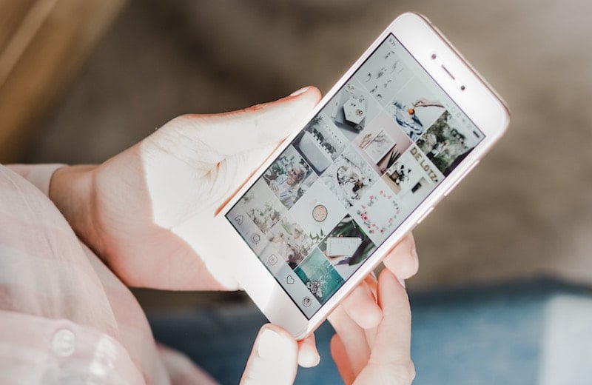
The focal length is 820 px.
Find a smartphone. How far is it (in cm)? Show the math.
Location: (359, 173)
Opposite edges: (252, 298), (461, 58)
Span in the image = √((461 - 252)² + (298 - 58)²) = 318 px
Real span ≈ 14.0 cm
Depth = focal length · real span / span in the image = 820 · 14.0 / 318 = 36.1 cm
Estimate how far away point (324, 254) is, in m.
0.366
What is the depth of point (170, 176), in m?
0.383
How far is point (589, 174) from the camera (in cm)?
52.4
